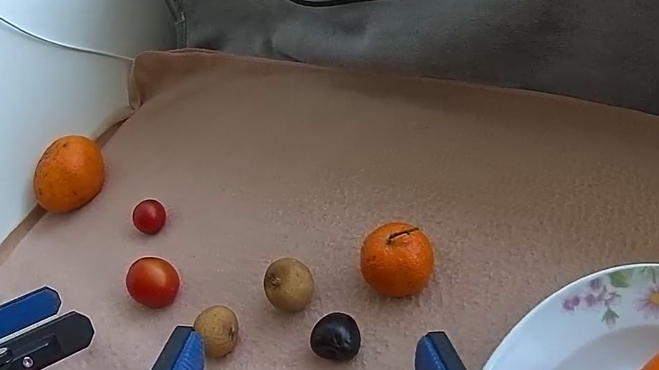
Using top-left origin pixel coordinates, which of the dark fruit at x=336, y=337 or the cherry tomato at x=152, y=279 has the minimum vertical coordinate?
the cherry tomato
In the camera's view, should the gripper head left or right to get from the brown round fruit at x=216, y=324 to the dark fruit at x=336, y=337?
right
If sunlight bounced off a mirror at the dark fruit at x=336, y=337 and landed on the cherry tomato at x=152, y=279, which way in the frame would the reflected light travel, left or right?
left
